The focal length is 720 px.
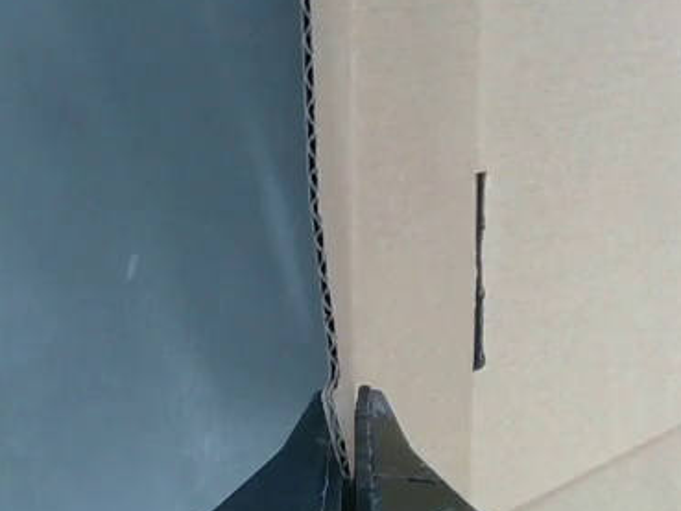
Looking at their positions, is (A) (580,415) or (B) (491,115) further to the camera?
(A) (580,415)

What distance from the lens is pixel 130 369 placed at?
0.271 metres

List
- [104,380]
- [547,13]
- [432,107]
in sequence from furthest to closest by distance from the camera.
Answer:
[104,380] → [547,13] → [432,107]

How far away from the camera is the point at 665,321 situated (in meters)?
0.290

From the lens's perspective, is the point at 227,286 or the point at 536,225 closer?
the point at 536,225

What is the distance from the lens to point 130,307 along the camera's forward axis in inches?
10.61

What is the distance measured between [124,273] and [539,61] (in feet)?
0.542

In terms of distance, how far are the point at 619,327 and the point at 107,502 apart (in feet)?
0.687

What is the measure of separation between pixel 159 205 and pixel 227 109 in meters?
0.044

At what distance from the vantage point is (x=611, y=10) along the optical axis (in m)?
0.261

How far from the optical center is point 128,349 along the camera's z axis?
270 millimetres

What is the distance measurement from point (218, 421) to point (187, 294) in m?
0.052

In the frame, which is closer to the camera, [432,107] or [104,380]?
[432,107]

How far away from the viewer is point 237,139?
10.85 inches

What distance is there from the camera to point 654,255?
283mm

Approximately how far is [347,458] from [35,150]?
0.200 meters

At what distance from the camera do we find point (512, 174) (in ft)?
0.803

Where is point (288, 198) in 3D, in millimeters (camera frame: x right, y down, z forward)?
(-20, -22, 282)

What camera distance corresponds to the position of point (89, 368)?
267 millimetres

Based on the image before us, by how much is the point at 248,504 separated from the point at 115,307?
0.644 feet

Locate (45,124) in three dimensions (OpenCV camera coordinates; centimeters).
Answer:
(-10.4, -4.6, 25.9)

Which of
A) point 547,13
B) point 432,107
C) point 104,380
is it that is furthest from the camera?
point 104,380

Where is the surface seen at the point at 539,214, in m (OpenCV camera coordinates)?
(0.069, -0.014, 0.252)
